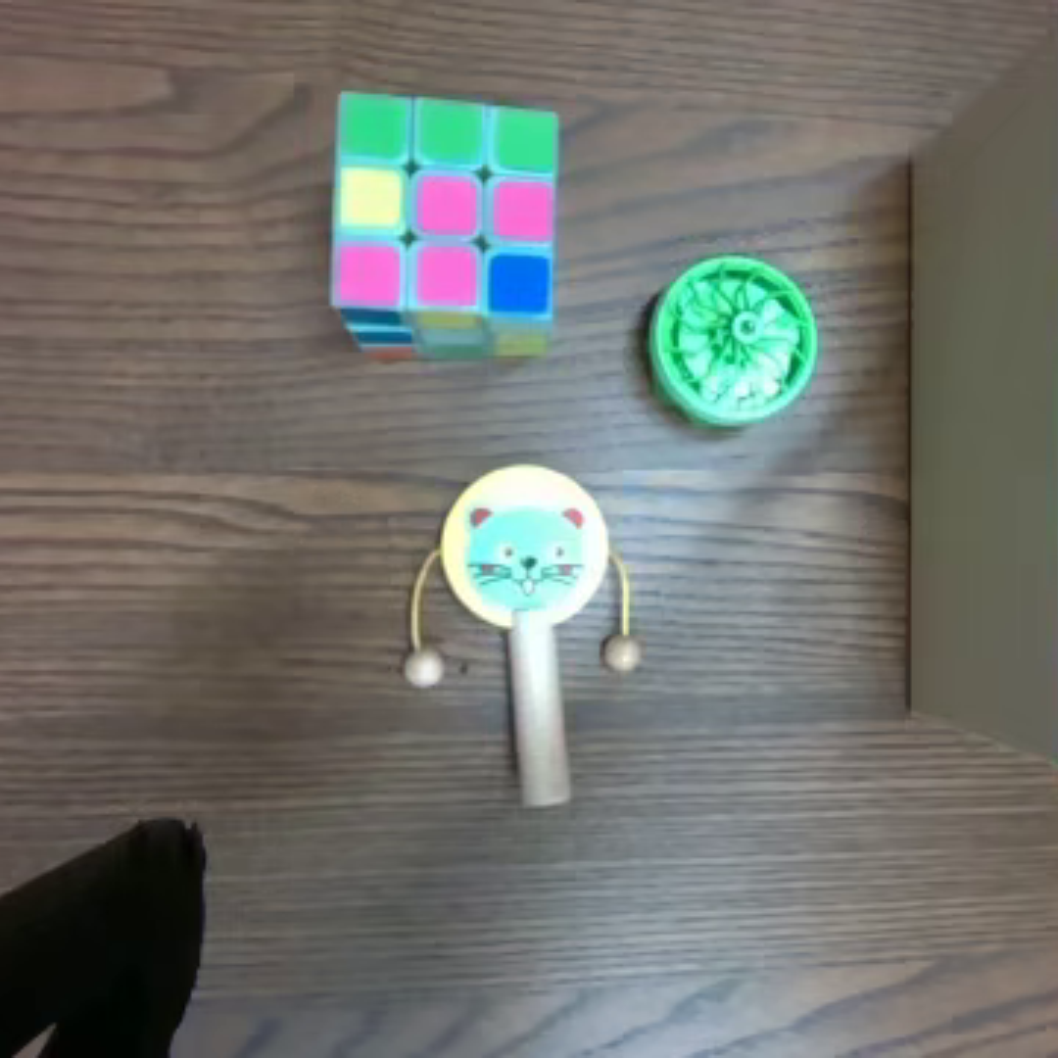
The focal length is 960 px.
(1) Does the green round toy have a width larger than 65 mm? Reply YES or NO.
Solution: NO
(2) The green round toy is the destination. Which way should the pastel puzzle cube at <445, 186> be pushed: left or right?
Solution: right
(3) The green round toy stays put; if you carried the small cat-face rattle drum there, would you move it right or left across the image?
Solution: right
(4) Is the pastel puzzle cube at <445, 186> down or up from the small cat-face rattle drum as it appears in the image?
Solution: up
